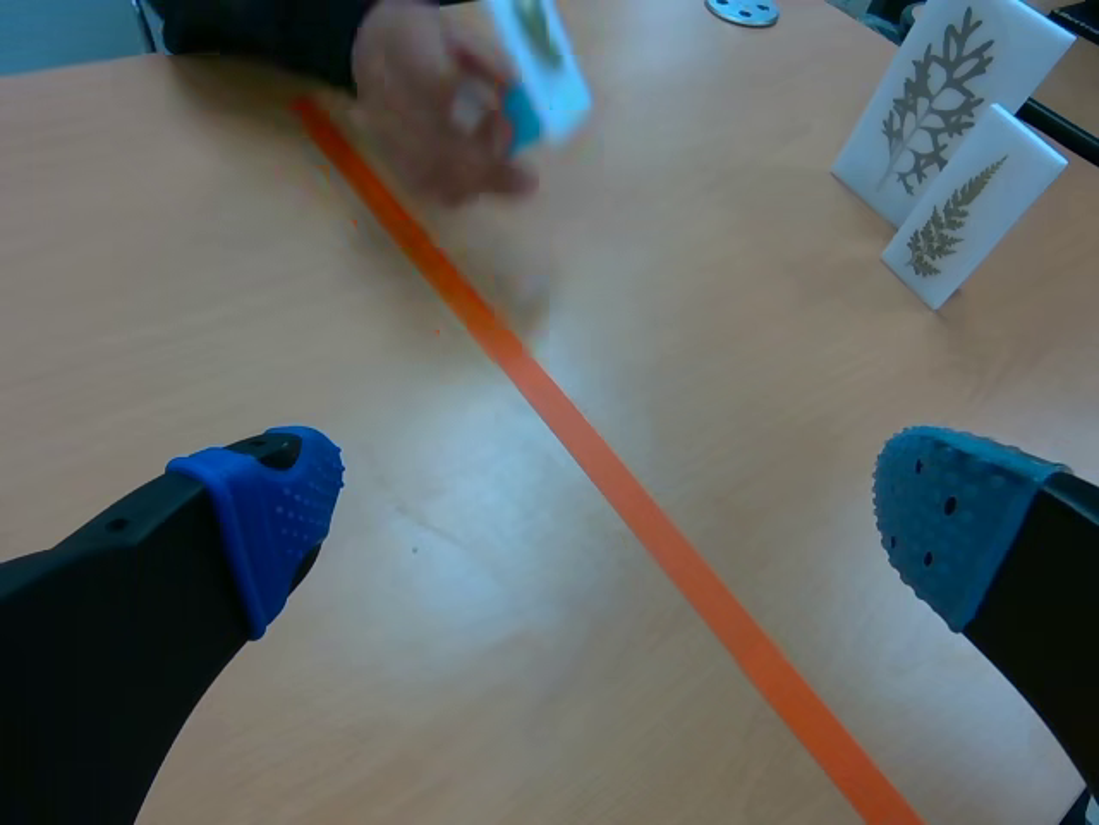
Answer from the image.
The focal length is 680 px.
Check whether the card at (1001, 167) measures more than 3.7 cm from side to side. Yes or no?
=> yes
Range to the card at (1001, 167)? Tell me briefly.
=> From the viewpoint of this photo, the card at (1001, 167) is 39.0 cm away.
